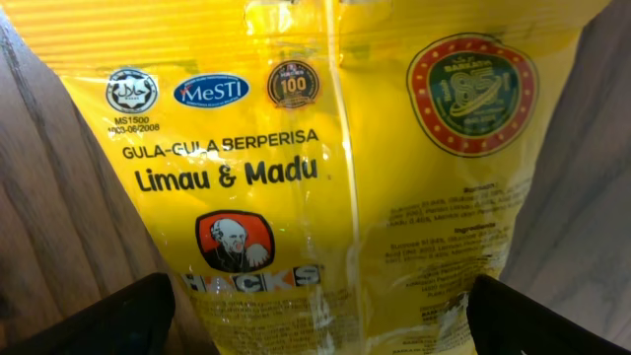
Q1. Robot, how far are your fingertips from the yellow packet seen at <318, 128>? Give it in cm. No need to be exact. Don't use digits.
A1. Five centimetres.

